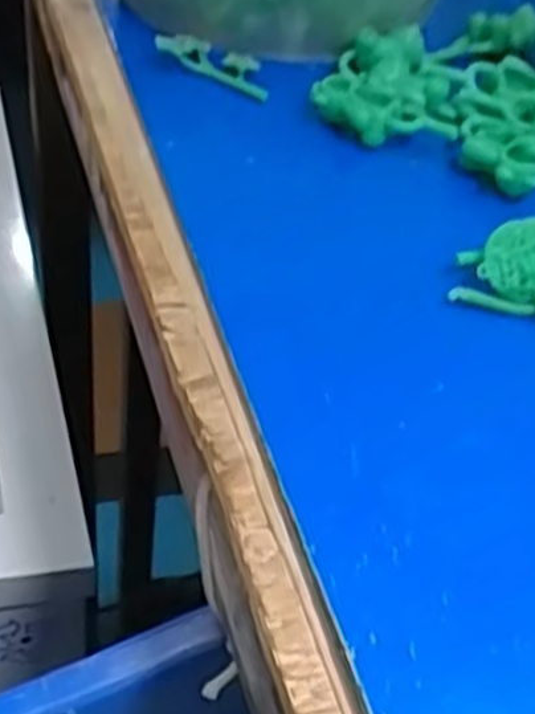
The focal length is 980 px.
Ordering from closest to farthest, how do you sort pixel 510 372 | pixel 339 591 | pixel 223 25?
pixel 339 591 < pixel 510 372 < pixel 223 25

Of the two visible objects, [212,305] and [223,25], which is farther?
[223,25]

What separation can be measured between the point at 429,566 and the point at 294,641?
3.2 cm

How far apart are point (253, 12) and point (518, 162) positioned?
108mm

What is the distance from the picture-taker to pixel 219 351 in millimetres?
237

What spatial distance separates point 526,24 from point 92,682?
27.4cm

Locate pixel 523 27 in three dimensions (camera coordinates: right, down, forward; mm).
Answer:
(88, -113, 373)

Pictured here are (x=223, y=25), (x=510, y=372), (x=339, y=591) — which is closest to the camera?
(x=339, y=591)

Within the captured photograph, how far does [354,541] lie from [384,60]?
0.632 feet

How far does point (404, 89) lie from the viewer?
0.326 m

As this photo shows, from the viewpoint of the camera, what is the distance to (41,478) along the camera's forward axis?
0.401m

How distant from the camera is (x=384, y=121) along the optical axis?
1.015 feet

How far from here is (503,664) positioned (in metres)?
0.176

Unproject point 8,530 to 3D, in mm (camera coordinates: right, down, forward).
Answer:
(-103, 69, 378)

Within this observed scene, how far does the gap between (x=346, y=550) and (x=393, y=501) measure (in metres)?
0.018

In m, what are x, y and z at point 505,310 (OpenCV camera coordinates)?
(0.058, -0.010, 0.255)

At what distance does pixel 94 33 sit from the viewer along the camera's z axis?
0.371 metres

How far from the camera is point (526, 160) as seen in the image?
29.7cm

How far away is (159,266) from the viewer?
261 millimetres

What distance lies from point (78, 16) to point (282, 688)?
0.948ft

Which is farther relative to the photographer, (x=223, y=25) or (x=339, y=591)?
(x=223, y=25)

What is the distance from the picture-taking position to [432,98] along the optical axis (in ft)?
1.059

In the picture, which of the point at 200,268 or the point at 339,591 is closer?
the point at 339,591
